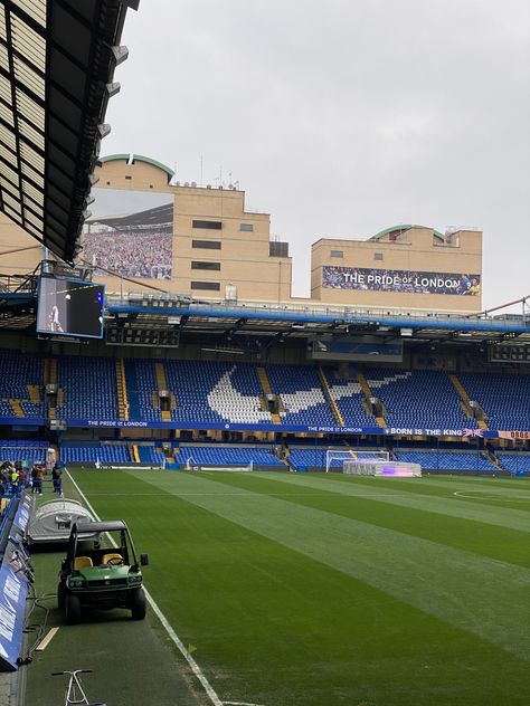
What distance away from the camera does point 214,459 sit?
73.2 m

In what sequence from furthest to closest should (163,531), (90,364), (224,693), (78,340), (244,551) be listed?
(90,364) → (78,340) → (163,531) → (244,551) → (224,693)

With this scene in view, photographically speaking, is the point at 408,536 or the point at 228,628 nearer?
the point at 228,628

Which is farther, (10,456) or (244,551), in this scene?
(10,456)

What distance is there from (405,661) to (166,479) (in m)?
43.4

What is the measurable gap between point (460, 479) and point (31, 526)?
44.3 m

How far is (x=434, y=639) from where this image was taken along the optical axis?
1472 centimetres

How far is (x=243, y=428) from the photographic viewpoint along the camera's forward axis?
75.1 metres

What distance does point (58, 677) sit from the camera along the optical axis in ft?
41.3

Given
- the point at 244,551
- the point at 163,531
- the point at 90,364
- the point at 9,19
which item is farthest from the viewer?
the point at 90,364

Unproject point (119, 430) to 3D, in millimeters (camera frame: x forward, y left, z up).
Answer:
(75688, 12662, -6743)

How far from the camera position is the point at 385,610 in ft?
55.7

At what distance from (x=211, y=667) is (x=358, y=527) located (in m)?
17.8

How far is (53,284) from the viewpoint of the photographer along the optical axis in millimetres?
39625

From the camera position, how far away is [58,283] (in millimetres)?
40062

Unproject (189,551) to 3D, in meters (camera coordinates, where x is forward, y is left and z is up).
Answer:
(24.50, 2.12, -5.57)

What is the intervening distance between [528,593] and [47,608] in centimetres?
1006

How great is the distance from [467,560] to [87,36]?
16.6 meters

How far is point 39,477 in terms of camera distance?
148 ft

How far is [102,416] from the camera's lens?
72.8 m

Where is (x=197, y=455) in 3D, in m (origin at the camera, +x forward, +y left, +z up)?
(73.62, 5.71, -8.64)

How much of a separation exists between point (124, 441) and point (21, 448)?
9.77 meters

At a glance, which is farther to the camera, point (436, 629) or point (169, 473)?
point (169, 473)
